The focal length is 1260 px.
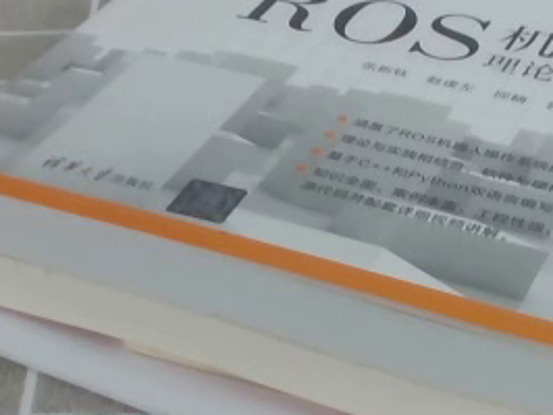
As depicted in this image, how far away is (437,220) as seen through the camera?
0.273 metres

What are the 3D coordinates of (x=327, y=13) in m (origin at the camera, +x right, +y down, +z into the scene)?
(0.014, -0.054, 0.361)

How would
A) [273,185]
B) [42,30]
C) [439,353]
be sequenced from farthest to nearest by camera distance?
[42,30], [273,185], [439,353]

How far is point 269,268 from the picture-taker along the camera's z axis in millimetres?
262

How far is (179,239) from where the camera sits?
0.893 feet

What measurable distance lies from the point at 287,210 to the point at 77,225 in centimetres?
4.7

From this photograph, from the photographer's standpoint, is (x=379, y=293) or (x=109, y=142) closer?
(x=379, y=293)

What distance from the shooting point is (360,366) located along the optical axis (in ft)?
0.866

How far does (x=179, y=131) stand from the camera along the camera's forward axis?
0.312 m

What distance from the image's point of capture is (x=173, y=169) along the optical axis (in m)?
0.297

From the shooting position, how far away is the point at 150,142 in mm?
308

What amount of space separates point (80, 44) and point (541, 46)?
0.125 metres

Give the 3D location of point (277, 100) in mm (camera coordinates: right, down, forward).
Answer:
(0, -27, 321)

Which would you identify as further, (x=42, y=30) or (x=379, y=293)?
(x=42, y=30)

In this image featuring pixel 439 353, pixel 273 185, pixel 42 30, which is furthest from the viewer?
pixel 42 30

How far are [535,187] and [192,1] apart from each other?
5.28 inches

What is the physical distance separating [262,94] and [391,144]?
0.042m

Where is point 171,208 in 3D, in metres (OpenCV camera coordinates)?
(-0.023, 0.000, 0.283)

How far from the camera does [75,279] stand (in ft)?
0.964

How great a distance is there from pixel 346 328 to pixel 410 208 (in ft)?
0.114

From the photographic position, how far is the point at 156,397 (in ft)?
0.957
